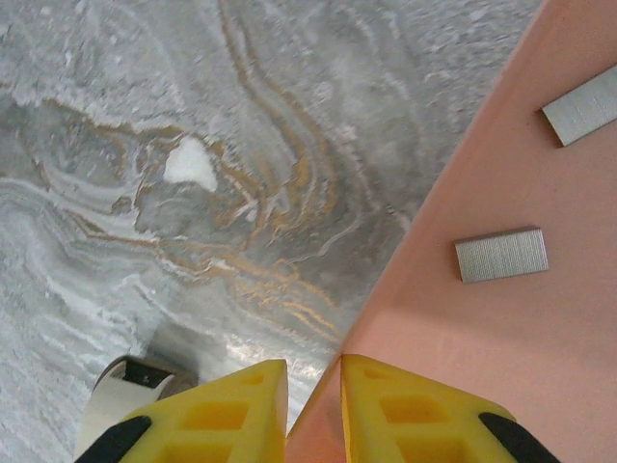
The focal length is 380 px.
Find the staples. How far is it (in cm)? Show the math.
Location: (501, 256)
Edge pixels: (498, 234), (505, 277)
Size in pixels = √((505 - 498)² + (277 - 234)²) = 44 px
Physical size ≈ 1.3 cm
Depth = focal length × physical size / size in pixels = 380 × 1.3 / 44 = 11.2 cm
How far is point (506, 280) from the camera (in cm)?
11.1
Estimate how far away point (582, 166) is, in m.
0.10
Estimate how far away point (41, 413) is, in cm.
17.0
